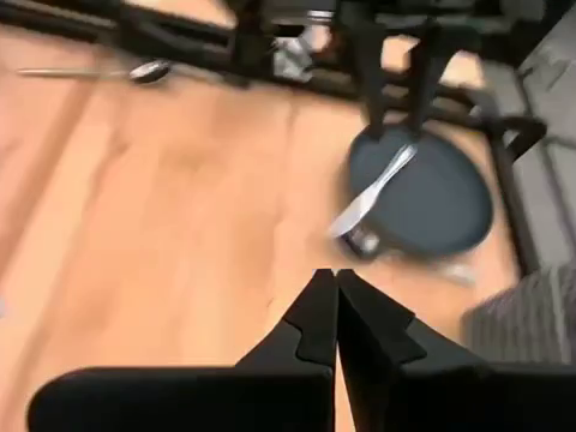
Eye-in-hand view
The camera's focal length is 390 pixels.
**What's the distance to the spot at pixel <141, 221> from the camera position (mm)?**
Roughly 392 mm

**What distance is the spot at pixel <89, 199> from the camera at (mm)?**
Roughly 392 mm

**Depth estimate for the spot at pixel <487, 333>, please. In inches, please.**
Roughly 14.5 in

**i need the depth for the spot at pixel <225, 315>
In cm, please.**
Roughly 36.4 cm

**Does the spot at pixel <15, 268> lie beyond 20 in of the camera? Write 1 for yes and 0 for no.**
0

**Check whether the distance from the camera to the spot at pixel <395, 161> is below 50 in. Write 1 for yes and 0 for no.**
1

